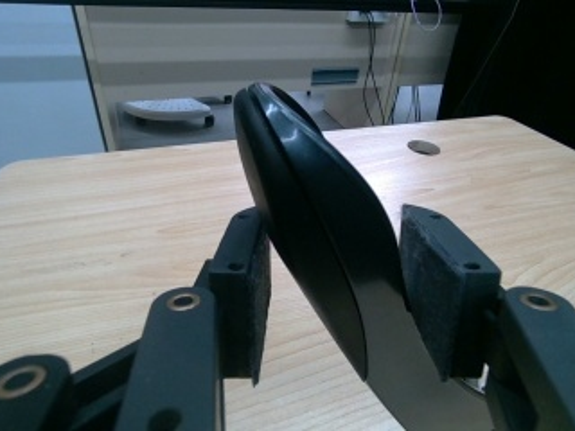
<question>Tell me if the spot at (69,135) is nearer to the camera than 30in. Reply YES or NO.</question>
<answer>NO.</answer>
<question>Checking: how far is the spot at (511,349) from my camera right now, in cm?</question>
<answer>6cm.</answer>
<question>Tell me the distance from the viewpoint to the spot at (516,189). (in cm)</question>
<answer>49cm.</answer>
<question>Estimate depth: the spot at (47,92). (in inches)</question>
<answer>48in.</answer>
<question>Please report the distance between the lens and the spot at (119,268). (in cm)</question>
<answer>34cm.</answer>
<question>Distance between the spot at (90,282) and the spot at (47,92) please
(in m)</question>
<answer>1.16m.</answer>
